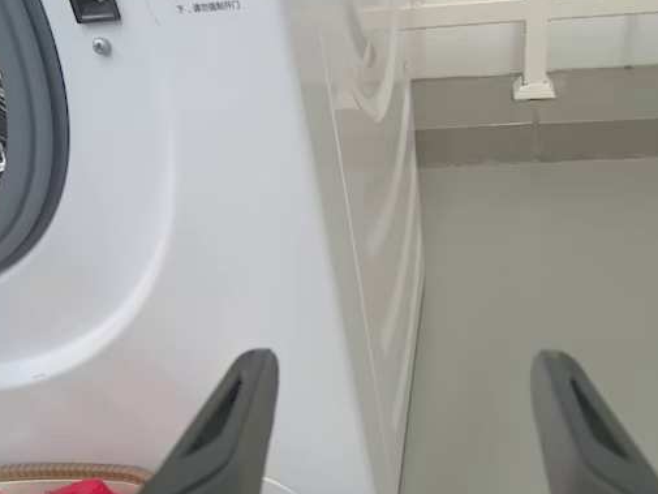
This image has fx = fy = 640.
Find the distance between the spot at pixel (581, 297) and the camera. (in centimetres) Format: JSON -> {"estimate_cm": 81.5}
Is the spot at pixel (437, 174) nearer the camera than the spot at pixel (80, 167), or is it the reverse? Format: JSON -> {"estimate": "spot at pixel (80, 167)"}
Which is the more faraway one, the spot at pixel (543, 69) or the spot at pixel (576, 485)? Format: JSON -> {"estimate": "spot at pixel (543, 69)"}
